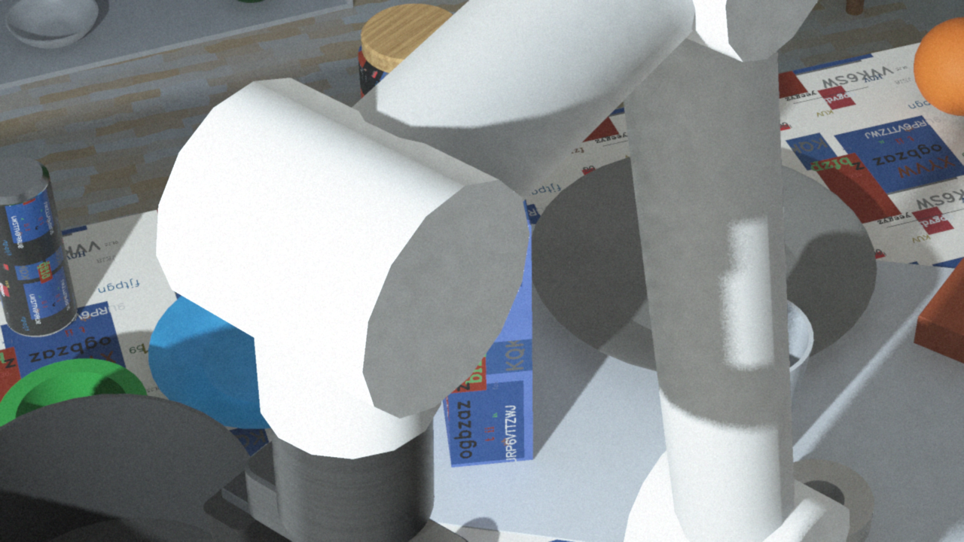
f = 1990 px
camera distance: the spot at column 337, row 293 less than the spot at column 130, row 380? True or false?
true
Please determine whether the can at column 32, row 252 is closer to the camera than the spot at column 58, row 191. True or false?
true
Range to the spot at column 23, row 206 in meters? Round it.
1.4
